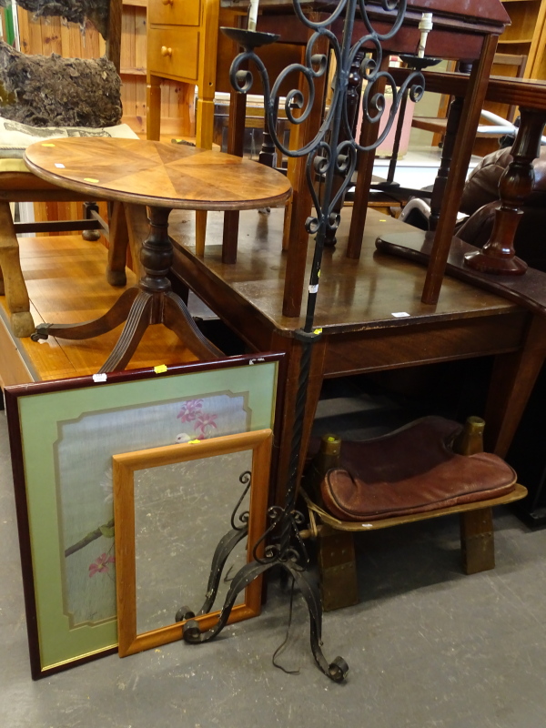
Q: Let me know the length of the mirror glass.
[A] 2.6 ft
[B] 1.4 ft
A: B
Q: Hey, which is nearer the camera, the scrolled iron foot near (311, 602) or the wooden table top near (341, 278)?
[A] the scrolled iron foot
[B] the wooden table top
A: A
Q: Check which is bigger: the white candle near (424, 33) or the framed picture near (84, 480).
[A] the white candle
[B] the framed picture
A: B
